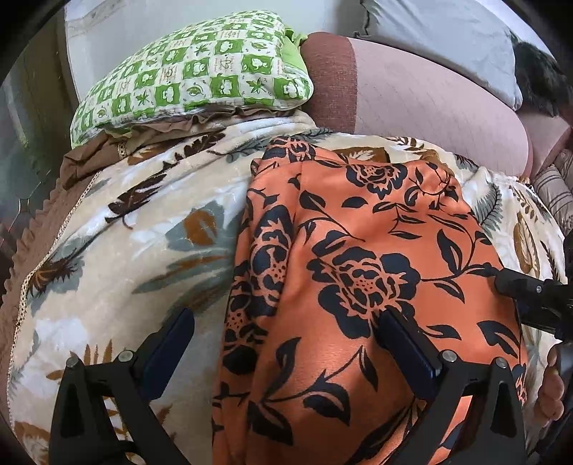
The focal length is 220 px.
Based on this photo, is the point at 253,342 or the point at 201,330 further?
the point at 201,330

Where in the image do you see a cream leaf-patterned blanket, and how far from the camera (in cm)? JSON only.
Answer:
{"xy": [136, 229], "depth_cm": 20.0}

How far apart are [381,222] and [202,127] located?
0.281 metres

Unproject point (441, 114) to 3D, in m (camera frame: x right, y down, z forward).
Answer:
(0.337, -0.283, 0.320)

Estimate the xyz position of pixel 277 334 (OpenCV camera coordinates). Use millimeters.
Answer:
(-3, 40, 93)

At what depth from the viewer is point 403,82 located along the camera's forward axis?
301 mm

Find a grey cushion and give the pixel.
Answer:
(447, 39)

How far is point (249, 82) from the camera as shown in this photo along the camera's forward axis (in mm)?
252

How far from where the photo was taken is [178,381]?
4.62 inches

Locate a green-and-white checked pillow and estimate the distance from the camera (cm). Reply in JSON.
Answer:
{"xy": [201, 72], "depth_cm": 23.7}

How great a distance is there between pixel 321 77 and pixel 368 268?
0.392m

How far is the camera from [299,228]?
13.9 centimetres

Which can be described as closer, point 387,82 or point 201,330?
point 201,330

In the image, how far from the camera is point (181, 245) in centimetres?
18.5

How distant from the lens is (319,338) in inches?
3.46

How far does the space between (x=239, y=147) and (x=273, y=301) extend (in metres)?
0.239

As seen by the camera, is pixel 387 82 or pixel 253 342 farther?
pixel 387 82

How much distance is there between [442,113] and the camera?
31.8cm

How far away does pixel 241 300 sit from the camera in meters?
0.124

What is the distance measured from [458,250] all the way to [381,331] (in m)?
0.096
